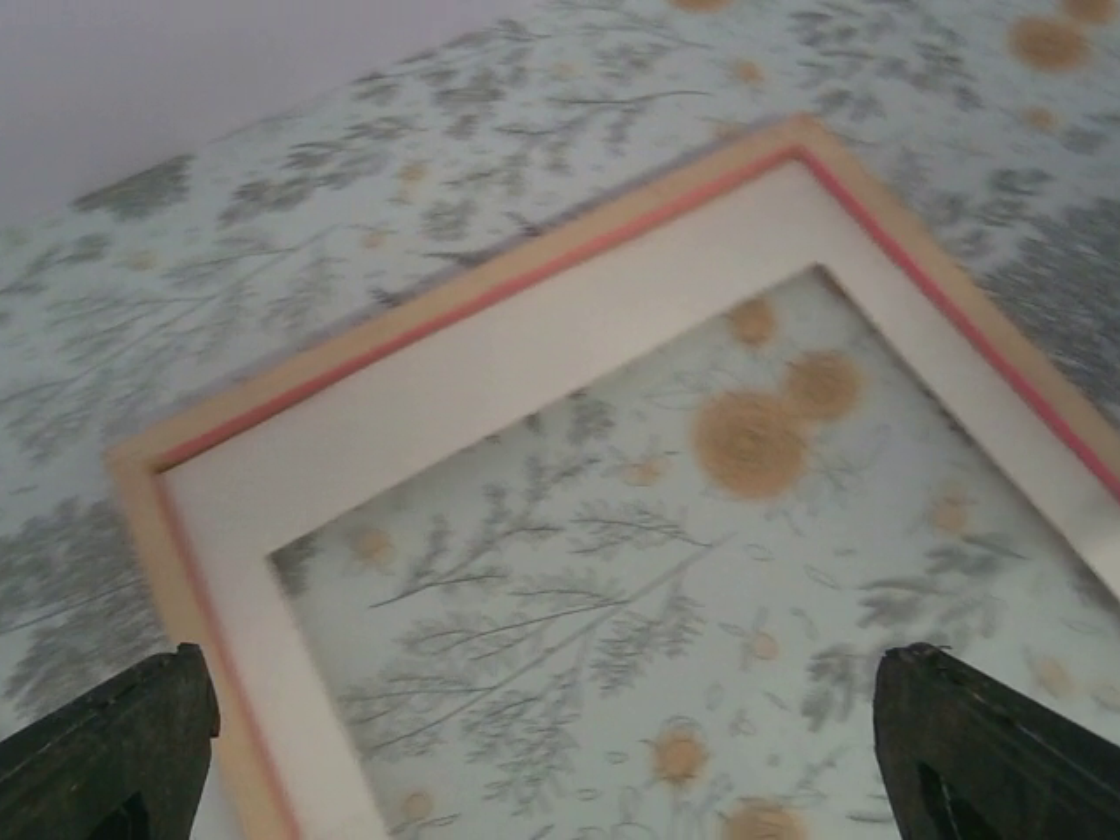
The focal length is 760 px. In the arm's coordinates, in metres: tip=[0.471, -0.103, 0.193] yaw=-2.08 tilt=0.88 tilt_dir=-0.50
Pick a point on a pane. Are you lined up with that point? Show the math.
Pane: at (602, 613)
Going straight down, the gripper lands at: (549, 745)
Offset right in the image: about 0.020 m
Offset up in the image: about 0.044 m
Image right, in the arm's axes = (cos(yaw), sin(yaw)) = (cos(-2.08), sin(-2.08)) = (-0.487, -0.873)
Image up, in the arm's axes = (-sin(yaw), cos(yaw)) = (0.873, -0.487)
Move = offset right * image right + offset up * image up = 0.020 * (-0.487, -0.873) + 0.044 * (0.873, -0.487) = (0.029, -0.039) m
New position = tip + move = (0.471, -0.103) + (0.029, -0.039) = (0.500, -0.142) m
Distance to move = sqrt(0.029^2 + (-0.039)^2) = 0.049 m
Lined up (within 0.02 m)? 0.049 >= 0.02, so no
